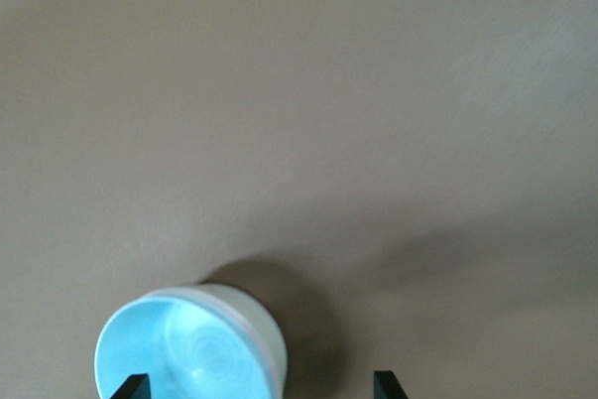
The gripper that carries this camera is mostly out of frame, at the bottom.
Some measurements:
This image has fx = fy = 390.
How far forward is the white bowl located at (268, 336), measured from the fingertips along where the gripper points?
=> Close to 0.066 m.
